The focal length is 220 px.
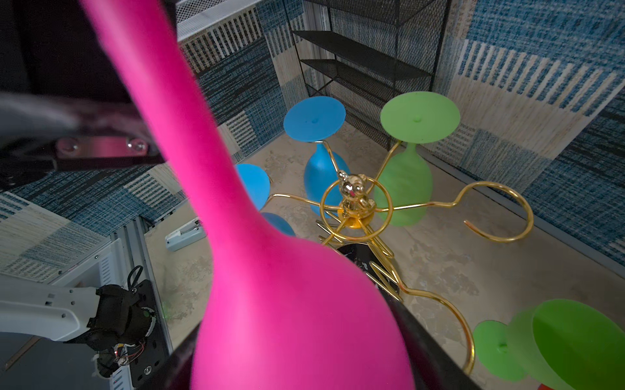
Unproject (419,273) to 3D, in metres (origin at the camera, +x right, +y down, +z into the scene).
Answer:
(0.216, 0.149, 0.432)

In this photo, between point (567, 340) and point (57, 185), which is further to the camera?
point (57, 185)

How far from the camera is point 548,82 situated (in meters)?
0.343

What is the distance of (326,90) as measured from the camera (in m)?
0.709

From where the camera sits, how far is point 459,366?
7.1 centimetres

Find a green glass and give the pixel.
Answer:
(404, 188)

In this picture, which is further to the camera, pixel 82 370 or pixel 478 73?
pixel 82 370

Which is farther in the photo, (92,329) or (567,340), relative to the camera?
(92,329)

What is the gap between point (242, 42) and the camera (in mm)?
587

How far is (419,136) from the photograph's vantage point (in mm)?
217

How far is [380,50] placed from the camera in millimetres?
548

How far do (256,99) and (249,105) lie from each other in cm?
2.9

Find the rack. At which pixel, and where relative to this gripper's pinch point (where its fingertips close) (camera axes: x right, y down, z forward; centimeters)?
[351, 194], offset (3.5, -4.9, 8.3)

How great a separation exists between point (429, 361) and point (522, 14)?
18.80 inches

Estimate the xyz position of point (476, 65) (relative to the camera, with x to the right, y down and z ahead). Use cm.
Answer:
(31.0, -22.0, 40.6)

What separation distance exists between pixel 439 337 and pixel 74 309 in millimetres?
503

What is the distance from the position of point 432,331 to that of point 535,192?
1.797ft

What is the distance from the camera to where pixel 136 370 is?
62 mm

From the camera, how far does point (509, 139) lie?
1.411ft
